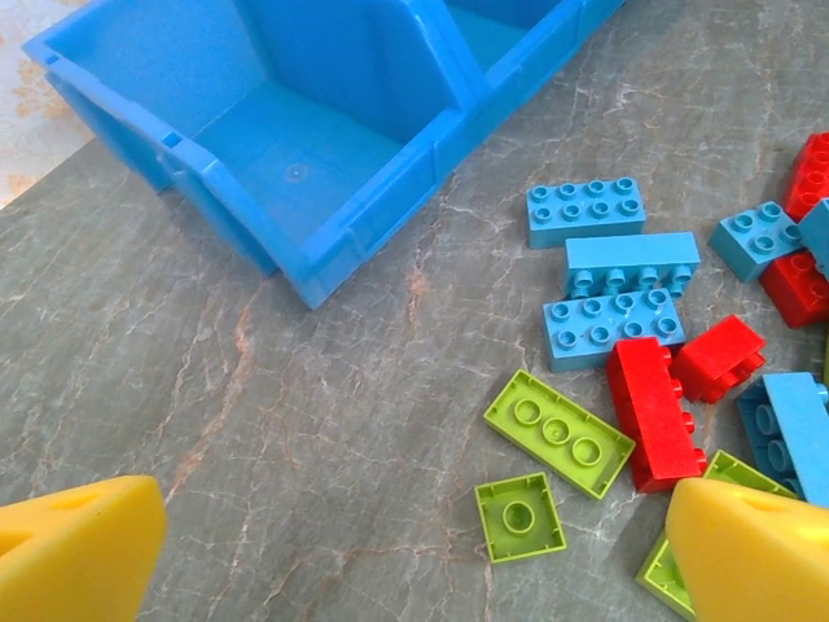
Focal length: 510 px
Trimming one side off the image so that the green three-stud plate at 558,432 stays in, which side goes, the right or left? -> left
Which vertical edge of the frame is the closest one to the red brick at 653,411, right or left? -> right
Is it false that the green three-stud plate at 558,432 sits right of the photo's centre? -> no
